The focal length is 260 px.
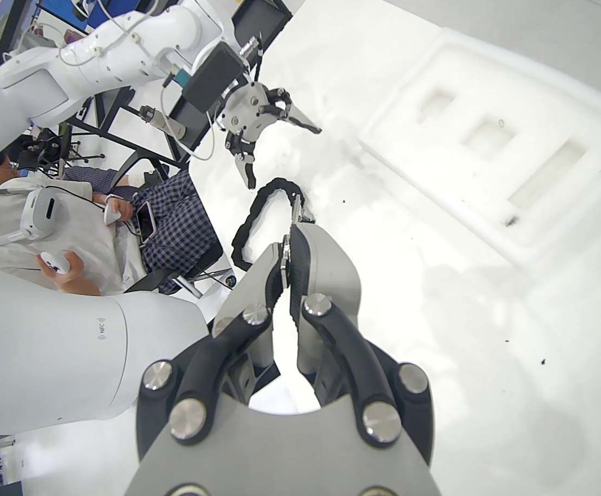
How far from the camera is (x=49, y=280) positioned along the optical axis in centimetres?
66.6

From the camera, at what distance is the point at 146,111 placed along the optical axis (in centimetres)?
109.0

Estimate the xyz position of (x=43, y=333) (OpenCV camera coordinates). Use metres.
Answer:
(-0.366, 0.123, 0.337)

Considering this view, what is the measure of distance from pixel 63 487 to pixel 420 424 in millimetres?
3768

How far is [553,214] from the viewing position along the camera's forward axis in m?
0.279

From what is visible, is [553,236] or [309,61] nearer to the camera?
[553,236]

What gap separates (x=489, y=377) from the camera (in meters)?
0.321

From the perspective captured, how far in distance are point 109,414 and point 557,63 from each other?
152.0 cm

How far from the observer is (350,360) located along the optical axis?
0.233 feet

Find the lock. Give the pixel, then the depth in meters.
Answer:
(259,205), 0.553 meters

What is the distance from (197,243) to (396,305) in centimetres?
65.3

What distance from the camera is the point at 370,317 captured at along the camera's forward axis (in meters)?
0.414

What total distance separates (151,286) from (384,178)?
0.729 metres

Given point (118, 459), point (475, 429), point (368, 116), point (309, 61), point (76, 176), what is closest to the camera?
point (475, 429)

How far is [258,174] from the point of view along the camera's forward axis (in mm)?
591

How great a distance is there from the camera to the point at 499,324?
323 millimetres

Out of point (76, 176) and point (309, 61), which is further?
point (76, 176)

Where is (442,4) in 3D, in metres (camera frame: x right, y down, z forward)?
(0.599, -1.029, 0.994)
